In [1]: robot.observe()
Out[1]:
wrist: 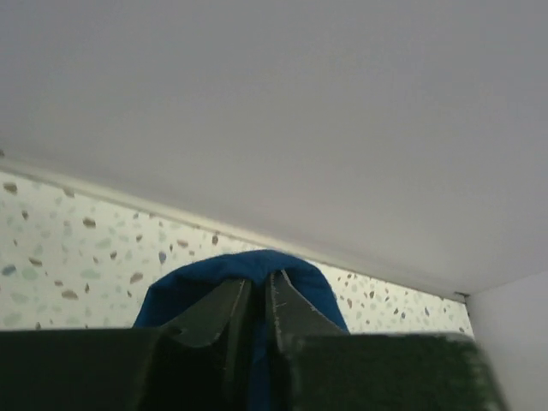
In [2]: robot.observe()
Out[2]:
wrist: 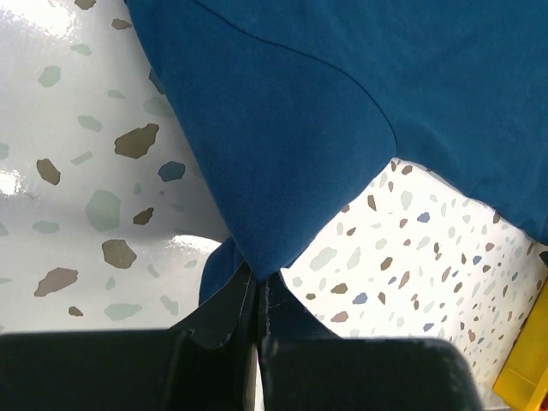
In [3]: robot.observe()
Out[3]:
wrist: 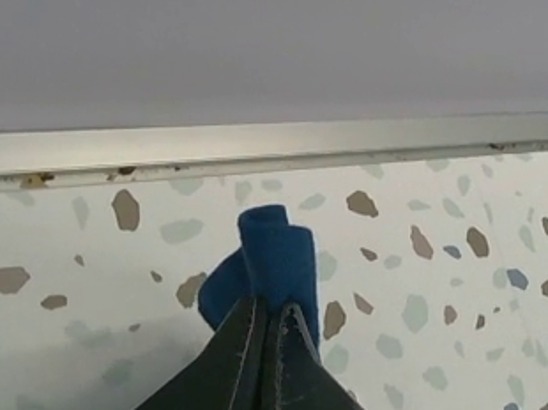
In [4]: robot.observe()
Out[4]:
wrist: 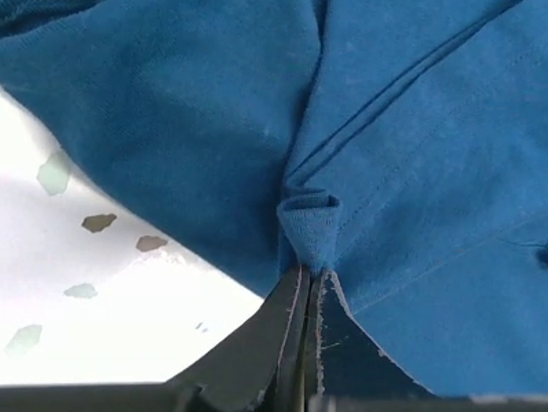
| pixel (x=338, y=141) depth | 0.173 m |
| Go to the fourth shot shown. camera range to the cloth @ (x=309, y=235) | 0.151 m |
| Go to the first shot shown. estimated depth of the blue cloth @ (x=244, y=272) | 0.118 m |
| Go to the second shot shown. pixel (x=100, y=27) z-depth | 0.162 m |
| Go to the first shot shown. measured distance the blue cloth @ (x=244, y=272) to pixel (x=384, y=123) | 0.385 m |
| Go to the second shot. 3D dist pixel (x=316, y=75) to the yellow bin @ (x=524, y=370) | 0.569 m |
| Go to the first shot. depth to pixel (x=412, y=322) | 0.770 m |
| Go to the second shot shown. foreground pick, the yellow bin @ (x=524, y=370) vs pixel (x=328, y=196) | Pixel (x=328, y=196) |
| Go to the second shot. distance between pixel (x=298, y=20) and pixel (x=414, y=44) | 0.110 m |
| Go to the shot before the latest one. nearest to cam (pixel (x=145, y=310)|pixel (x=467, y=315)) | Pixel (x=145, y=310) |
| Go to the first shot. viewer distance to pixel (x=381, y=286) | 0.779 m |
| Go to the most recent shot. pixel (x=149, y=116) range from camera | 0.148 m |
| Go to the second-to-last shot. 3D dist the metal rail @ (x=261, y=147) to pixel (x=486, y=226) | 0.146 m |
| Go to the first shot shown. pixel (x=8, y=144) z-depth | 0.500 m |
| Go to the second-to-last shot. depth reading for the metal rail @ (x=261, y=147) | 0.368 m |
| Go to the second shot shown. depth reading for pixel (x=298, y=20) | 0.207 m |
